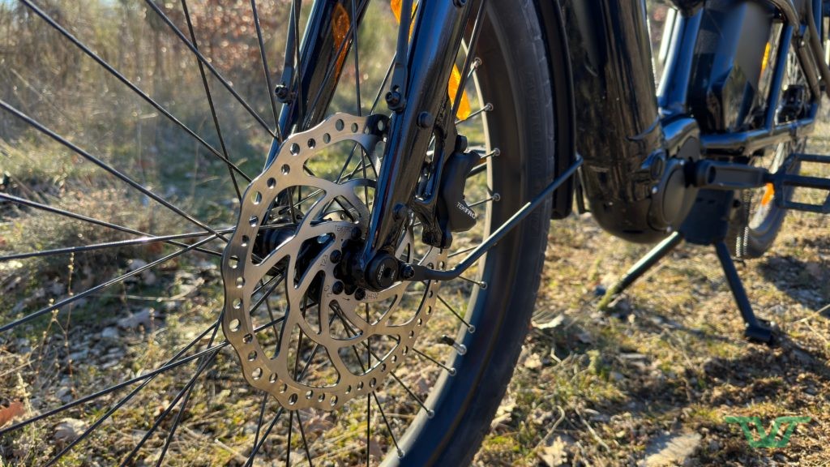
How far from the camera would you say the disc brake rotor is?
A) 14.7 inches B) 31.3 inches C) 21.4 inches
C
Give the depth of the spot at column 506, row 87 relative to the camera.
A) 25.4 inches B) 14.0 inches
A
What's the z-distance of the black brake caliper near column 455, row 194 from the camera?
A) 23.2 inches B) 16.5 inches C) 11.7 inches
A
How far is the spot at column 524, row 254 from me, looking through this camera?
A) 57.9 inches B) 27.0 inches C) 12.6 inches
B
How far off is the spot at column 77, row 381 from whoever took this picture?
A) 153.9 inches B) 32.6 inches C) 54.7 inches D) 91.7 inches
B
